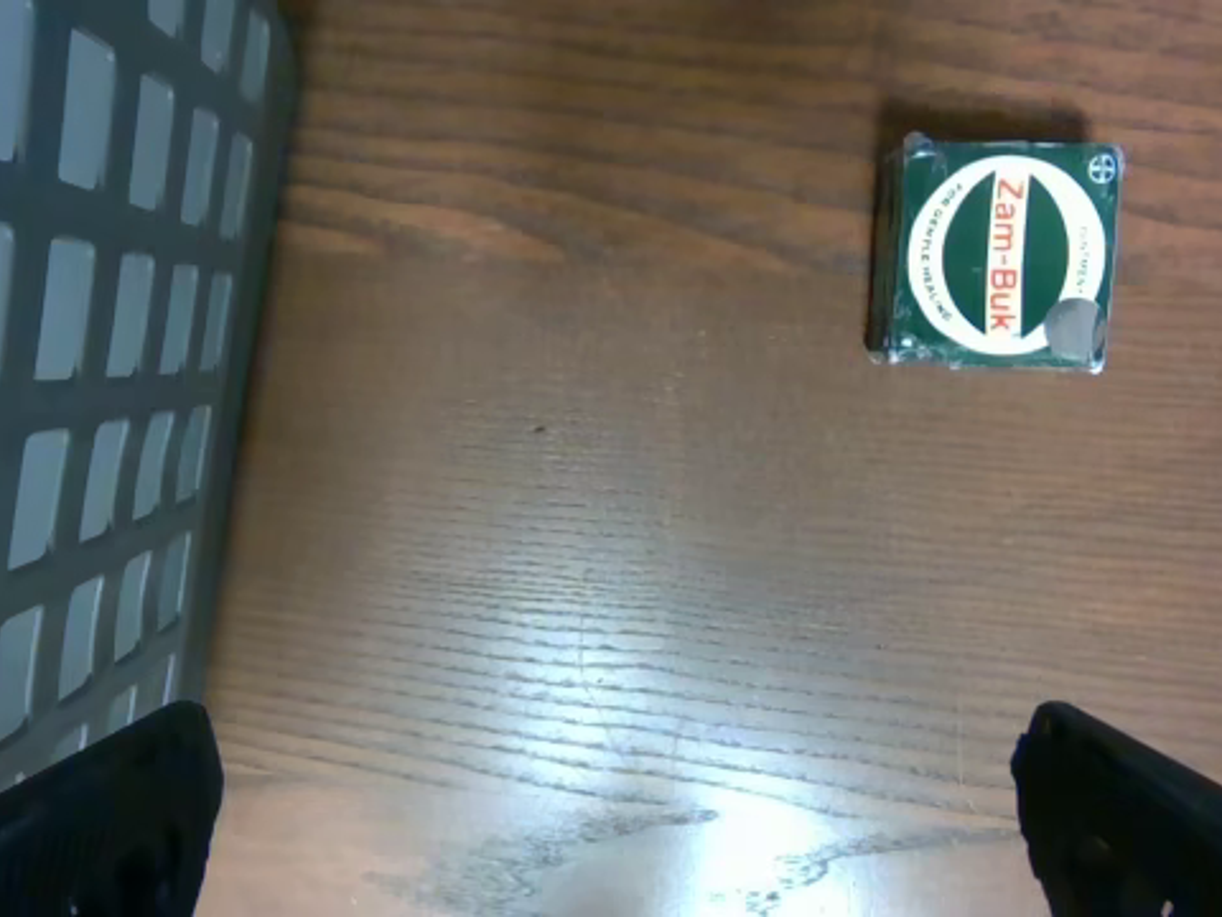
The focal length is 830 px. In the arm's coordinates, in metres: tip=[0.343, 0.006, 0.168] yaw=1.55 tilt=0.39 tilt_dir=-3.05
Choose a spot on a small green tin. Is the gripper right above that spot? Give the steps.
Small green tin: at (996, 227)
Going straight down, the gripper lands at: (630, 525)
Error right in the image ≈ 0.102 m
Error up in the image ≈ 0.092 m
Image right, in the arm's axes = (cos(yaw), sin(yaw)) = (cos(1.55), sin(1.55)) = (0.021, 1.000)
Image up, in the arm's axes = (-sin(yaw), cos(yaw)) = (-1.000, 0.021)
Move = error right * image right + error up * image up = 0.102 * (0.021, 1.000) + 0.092 * (-1.000, 0.021) = (-0.090, 0.104) m
Target = tip + move = (0.343, 0.006) + (-0.090, 0.104) = (0.253, 0.110) m
Length of the move = sqrt((-0.090)^2 + 0.104^2) = 0.138 m
Lined up (within 0.02 m)? 0.138 >= 0.02, so no
